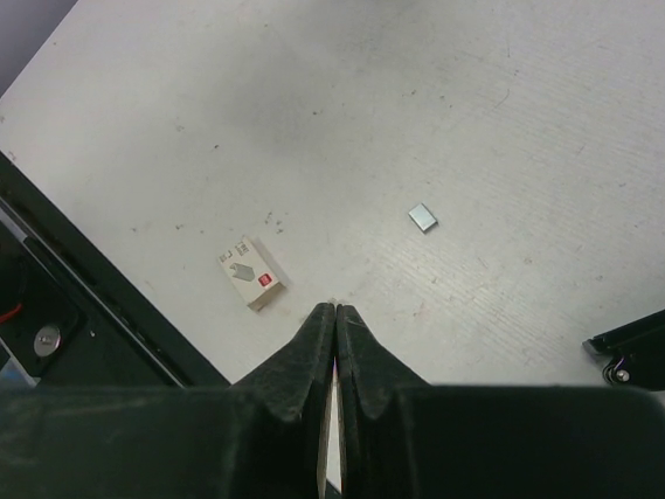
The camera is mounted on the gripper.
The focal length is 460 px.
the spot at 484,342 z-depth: 11 inches
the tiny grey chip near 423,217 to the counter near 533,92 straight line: 5 inches
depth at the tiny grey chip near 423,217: 13 inches
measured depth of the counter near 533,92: 13 inches
